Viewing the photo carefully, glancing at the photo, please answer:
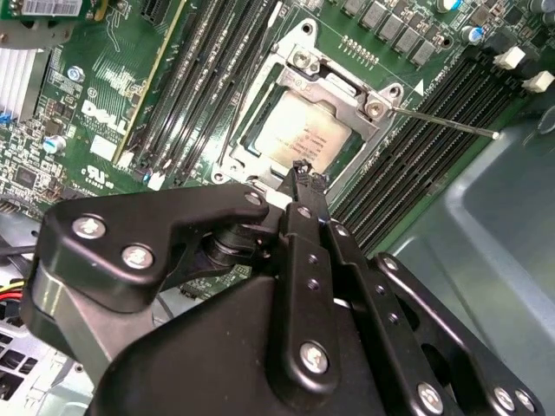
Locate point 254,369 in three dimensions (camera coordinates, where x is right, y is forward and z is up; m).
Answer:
(-0.004, 0.064, -0.031)

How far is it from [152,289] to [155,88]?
0.125m

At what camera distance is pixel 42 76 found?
0.183 meters

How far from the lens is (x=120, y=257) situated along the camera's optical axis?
2.66 inches

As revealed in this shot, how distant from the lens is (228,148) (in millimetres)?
197

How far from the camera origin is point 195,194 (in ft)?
0.336

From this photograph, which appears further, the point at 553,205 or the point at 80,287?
the point at 553,205

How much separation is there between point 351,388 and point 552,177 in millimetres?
148

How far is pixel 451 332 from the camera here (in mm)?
101

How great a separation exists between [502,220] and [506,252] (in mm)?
19

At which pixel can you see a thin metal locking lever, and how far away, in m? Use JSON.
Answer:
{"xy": [451, 124], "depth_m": 0.135}

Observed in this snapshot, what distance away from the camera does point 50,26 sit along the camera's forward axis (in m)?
0.137

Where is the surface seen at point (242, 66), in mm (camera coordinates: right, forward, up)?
(-17, 176, 72)

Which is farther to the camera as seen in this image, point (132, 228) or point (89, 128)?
point (89, 128)

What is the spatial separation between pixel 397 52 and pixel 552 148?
0.087 metres

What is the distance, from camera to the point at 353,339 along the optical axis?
0.278 feet

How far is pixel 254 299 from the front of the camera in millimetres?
80

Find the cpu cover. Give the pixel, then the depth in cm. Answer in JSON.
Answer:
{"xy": [340, 87], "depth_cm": 17.2}
